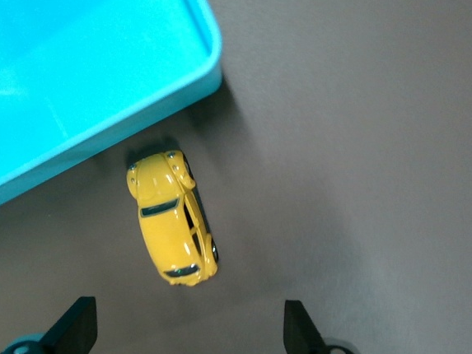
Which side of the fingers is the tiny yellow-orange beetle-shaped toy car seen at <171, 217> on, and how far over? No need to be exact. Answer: Looks like 2 cm to the left.
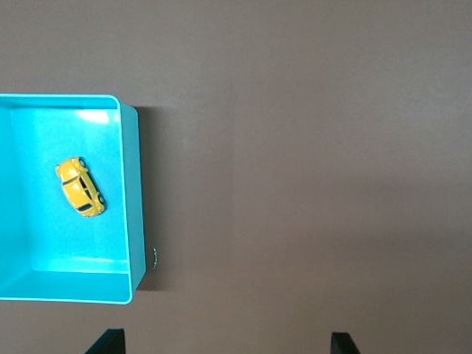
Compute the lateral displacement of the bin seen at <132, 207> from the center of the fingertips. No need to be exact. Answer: 18 cm to the left or so.
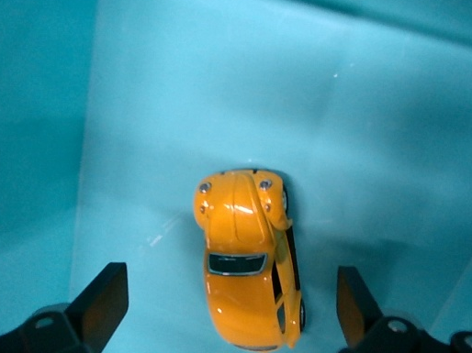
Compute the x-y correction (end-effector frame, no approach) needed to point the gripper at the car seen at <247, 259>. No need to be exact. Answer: The move is 1 cm to the right and 1 cm up.
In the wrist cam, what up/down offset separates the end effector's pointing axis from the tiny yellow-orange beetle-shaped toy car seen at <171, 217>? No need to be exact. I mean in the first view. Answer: Offset is 4 cm up.
